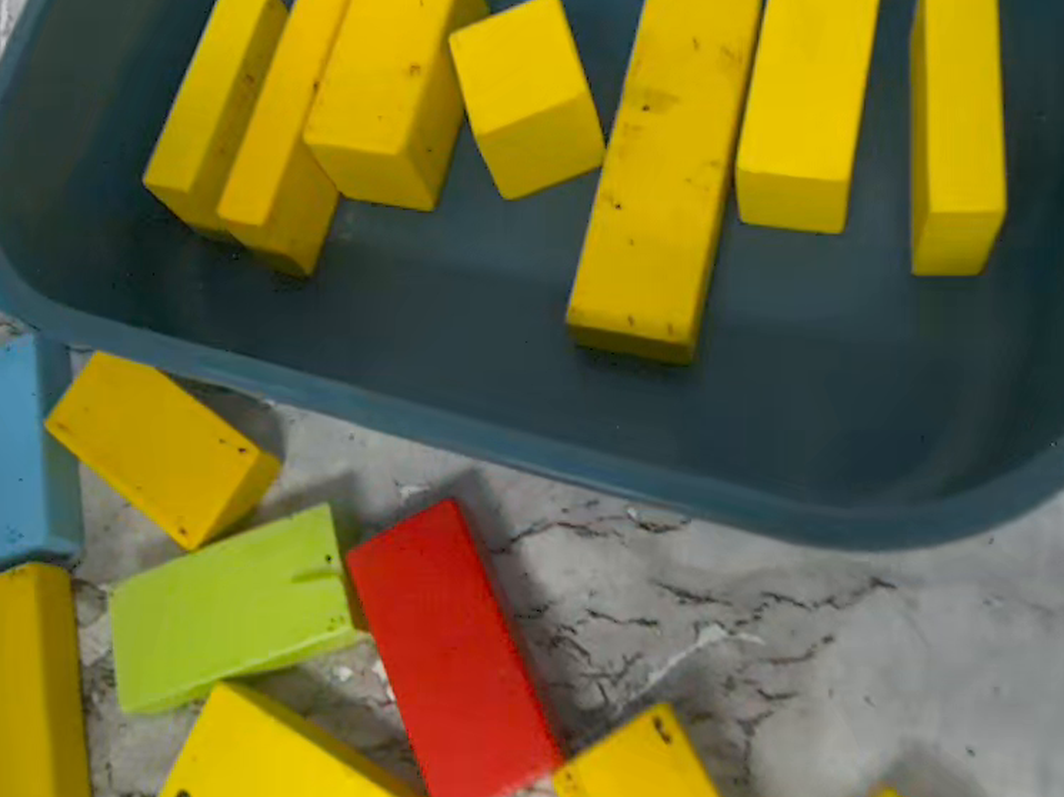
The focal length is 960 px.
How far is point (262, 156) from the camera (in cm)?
24.3
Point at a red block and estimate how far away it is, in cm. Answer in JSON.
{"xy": [439, 623], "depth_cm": 21.5}
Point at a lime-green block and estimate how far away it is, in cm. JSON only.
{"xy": [239, 612], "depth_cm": 22.7}
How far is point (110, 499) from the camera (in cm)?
26.2
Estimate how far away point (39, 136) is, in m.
0.229
